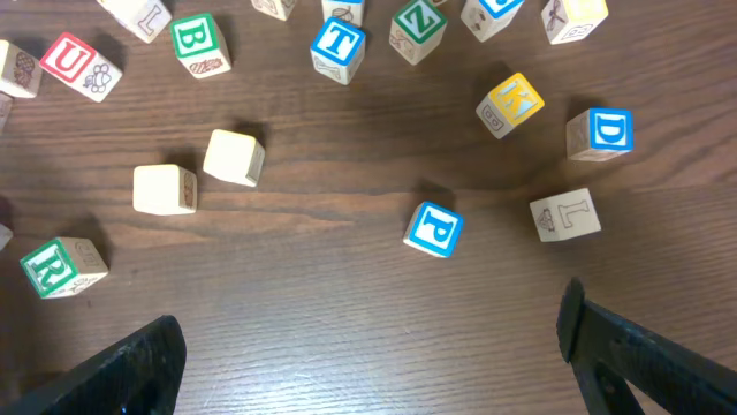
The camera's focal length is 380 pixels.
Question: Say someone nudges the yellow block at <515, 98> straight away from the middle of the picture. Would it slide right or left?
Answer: right

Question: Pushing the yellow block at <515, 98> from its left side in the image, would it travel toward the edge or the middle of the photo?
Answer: the edge

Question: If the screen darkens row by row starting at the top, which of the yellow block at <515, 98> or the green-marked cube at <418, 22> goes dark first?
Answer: the green-marked cube

